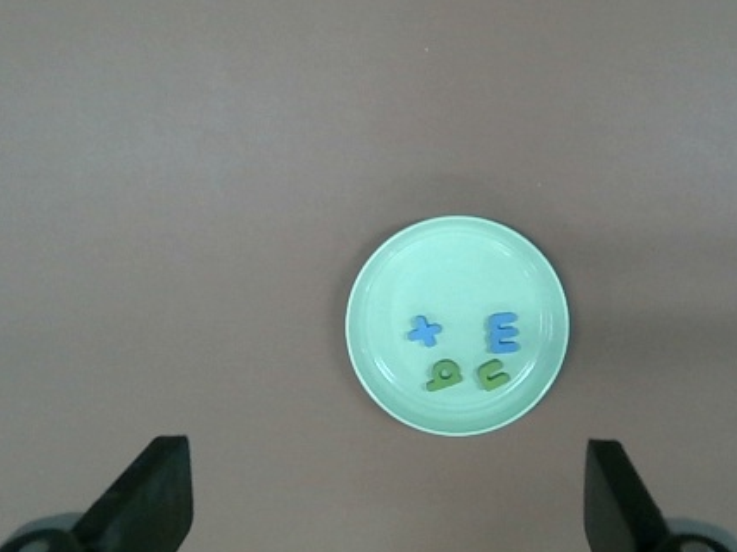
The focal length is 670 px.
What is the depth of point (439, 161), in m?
0.62
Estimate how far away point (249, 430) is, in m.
0.63
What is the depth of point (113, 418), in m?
0.62
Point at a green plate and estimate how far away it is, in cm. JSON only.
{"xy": [456, 325], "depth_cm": 62.1}
